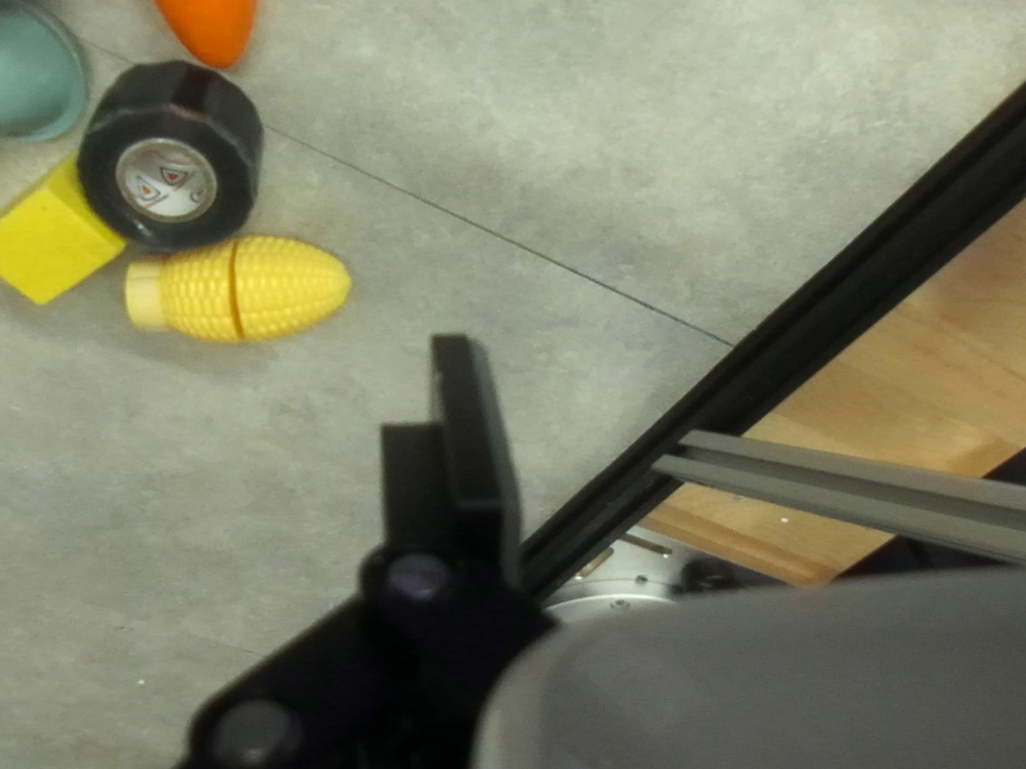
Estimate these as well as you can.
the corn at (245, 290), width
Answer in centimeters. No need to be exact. 4 cm
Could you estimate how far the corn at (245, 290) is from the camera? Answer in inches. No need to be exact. 14 in
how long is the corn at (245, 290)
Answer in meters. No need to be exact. 0.08 m
